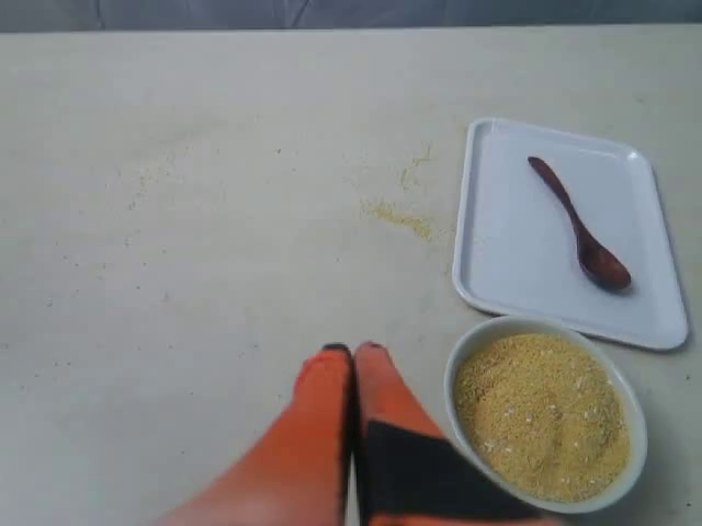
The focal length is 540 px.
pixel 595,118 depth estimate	25.0 inches.
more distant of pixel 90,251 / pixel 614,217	Pixel 614,217.
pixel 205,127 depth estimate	22.5 inches.
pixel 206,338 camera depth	16.3 inches.
